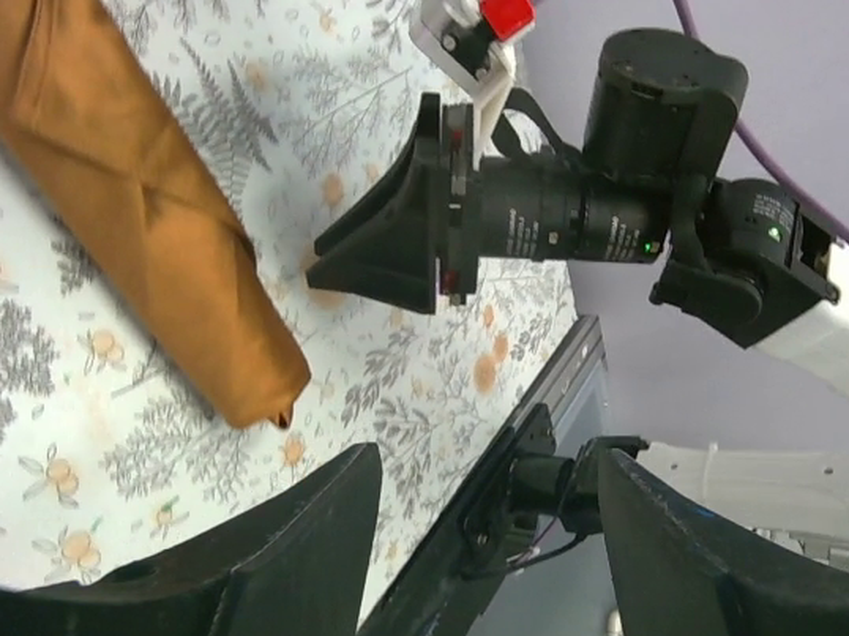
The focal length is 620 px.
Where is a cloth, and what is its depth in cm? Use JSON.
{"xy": [86, 122], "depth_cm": 24.5}
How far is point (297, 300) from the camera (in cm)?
39.0
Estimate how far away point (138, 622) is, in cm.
5.0
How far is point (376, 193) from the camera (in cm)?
36.0
